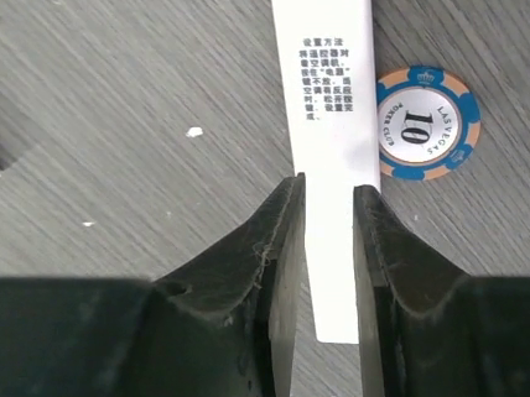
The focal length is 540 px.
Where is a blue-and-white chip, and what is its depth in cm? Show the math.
Pixel: (427, 103)
Edge pixels: (379, 125), (479, 119)
Apparent size = √((479 − 379)² + (125 − 119)²) = 100 px
True size ≈ 3.1 cm
Depth = focal length × true size ÷ apparent size = 540 × 3.1 ÷ 100 = 16.7 cm
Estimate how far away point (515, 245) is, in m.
0.193
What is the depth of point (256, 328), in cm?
7.5
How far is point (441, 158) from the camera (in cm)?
17.5
